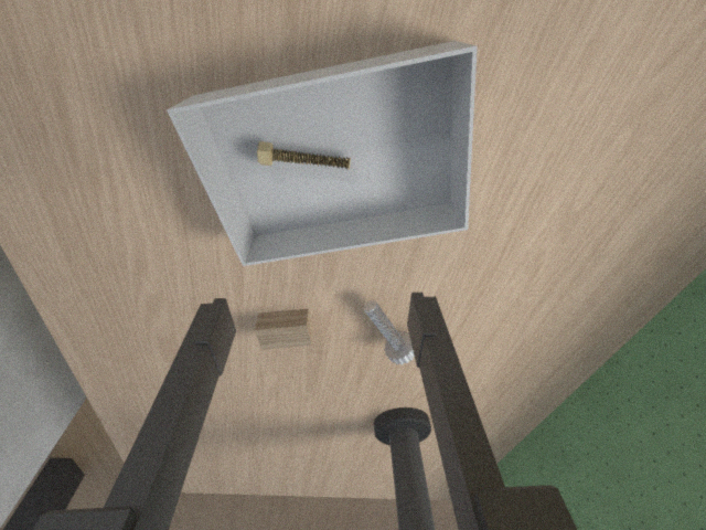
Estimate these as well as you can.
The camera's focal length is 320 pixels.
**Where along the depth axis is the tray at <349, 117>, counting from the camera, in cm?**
23.8cm

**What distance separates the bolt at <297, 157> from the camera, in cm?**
24.3cm

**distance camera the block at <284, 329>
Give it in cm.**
34.4cm

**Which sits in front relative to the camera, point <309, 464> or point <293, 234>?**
point <293, 234>

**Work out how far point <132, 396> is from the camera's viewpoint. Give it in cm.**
45.7cm

